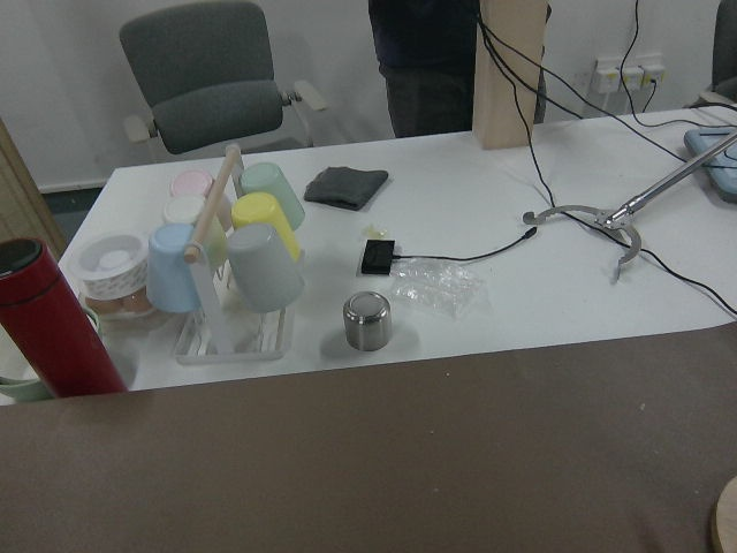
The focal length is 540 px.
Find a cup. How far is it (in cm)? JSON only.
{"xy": [267, 277], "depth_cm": 57.7}
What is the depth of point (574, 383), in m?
0.464
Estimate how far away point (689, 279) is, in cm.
71.0
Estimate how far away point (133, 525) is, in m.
0.391
